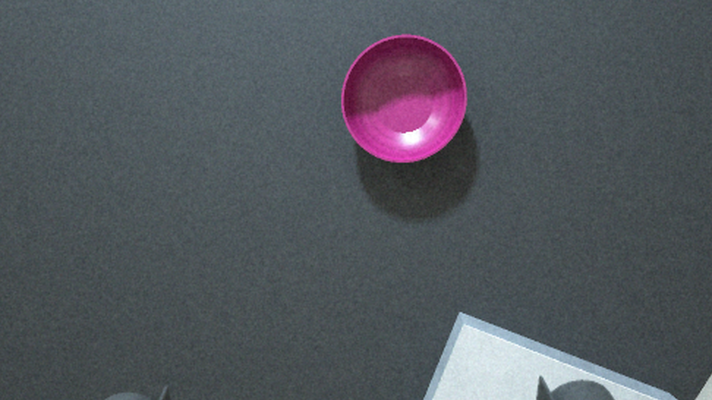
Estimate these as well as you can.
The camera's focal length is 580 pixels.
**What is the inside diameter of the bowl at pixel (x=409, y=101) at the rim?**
0.077 m

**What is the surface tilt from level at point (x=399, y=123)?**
1°

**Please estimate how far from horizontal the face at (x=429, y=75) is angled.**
30°

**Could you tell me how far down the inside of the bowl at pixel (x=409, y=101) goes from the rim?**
0.024 m

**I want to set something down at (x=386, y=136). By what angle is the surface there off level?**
30°

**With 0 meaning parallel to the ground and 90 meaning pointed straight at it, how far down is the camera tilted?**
84°

